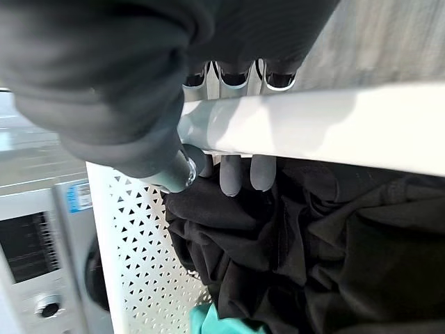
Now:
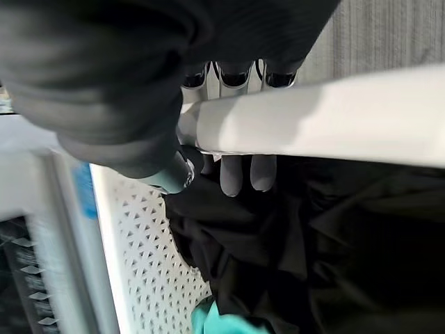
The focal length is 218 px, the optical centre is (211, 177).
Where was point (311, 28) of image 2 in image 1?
on the gripper
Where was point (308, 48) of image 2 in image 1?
on the gripper
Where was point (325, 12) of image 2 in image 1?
on the gripper
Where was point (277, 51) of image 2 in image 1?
on the gripper
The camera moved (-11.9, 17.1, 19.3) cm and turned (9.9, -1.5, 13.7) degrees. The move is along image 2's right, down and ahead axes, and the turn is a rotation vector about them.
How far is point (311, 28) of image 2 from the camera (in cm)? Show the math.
In image 1: it moves with the camera, so can't triangulate
Depth by eye ≈ 6.9 cm
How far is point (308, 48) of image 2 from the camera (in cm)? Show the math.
In image 1: it moves with the camera, so can't triangulate
Depth by eye ≈ 8.2 cm
